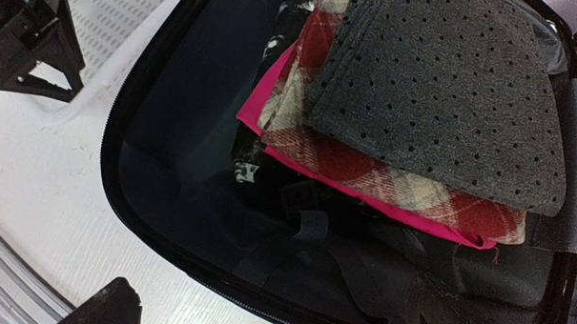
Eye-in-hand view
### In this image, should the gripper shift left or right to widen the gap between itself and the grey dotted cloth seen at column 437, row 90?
left

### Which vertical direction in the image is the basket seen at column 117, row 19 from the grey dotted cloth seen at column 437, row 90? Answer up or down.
up

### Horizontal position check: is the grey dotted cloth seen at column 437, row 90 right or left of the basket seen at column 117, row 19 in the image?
right

